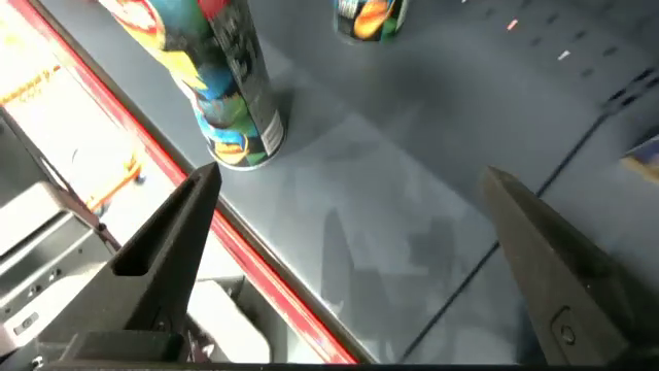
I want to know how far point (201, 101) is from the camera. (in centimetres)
Approximately 18.9 centimetres.
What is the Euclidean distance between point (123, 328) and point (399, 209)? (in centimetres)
Approximately 23.0 centimetres.
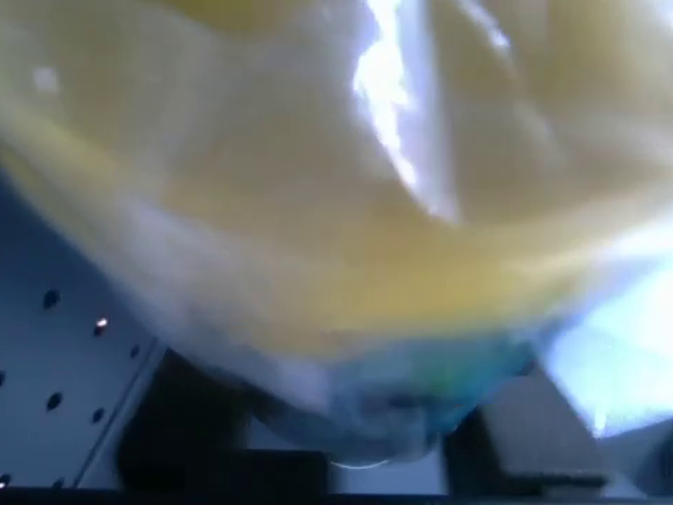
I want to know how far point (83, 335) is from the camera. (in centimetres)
Approximately 13.4 centimetres.
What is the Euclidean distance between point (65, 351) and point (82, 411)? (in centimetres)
Approximately 2.5 centimetres.
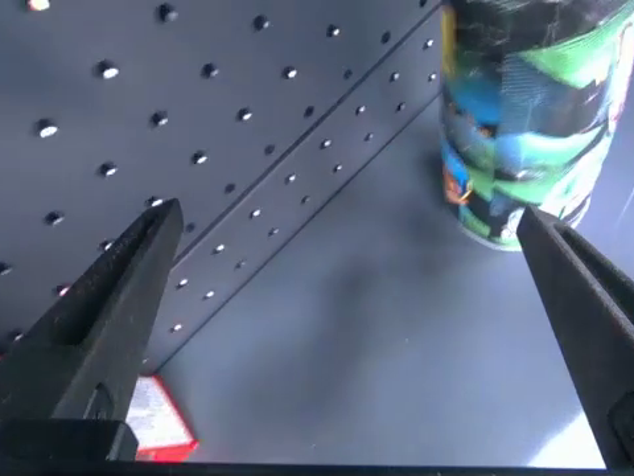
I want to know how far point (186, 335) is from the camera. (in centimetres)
Approximately 23.9 centimetres.
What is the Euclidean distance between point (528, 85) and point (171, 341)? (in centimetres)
Approximately 20.4 centimetres.
